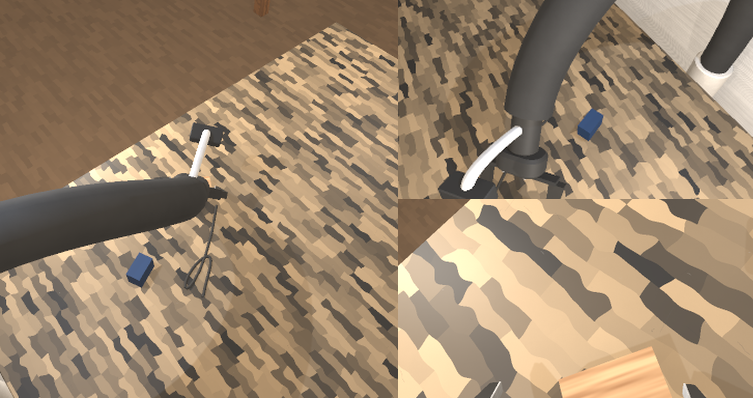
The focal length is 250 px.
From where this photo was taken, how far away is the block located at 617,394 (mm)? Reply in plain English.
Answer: Estimated at 126 millimeters.
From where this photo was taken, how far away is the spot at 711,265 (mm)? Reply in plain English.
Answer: Estimated at 154 millimeters.
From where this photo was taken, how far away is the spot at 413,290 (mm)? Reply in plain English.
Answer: Estimated at 205 millimeters.
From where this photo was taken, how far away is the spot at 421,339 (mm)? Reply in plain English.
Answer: Estimated at 191 millimeters.
